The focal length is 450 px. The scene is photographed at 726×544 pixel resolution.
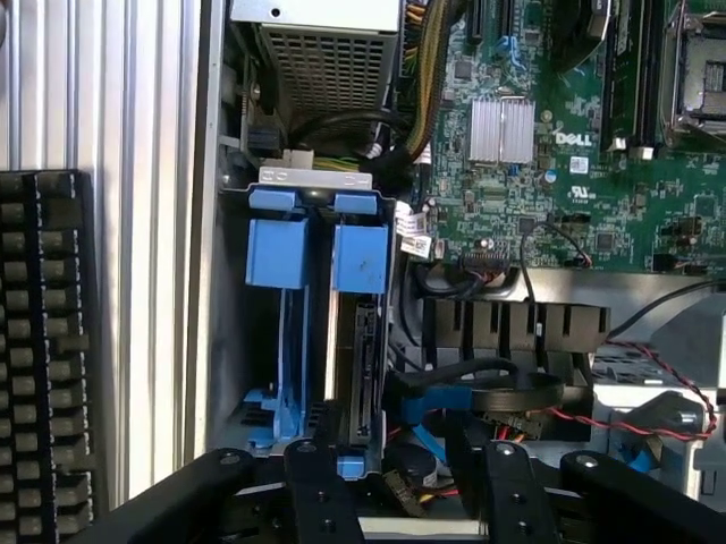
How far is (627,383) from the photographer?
0.818 feet

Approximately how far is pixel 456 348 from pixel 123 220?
0.260 m

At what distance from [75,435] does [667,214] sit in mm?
450

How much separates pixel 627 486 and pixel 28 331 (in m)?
0.345

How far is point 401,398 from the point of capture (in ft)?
0.583

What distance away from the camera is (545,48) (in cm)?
31.4

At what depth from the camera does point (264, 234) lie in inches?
6.92

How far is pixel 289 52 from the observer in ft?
0.606

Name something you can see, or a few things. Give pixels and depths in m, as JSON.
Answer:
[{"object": "disk", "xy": [366, 351], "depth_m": 0.184}]

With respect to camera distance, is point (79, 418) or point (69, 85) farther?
point (69, 85)

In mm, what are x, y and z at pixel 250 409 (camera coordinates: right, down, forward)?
(-54, 64, 213)

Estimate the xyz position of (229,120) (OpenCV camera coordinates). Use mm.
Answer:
(-56, -66, 186)

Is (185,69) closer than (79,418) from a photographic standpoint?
No

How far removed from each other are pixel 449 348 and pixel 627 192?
192mm

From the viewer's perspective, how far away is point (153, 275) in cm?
33.5

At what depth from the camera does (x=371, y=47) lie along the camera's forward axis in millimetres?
176

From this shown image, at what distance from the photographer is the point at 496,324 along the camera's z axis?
0.805ft

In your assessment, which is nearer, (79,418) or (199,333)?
(199,333)
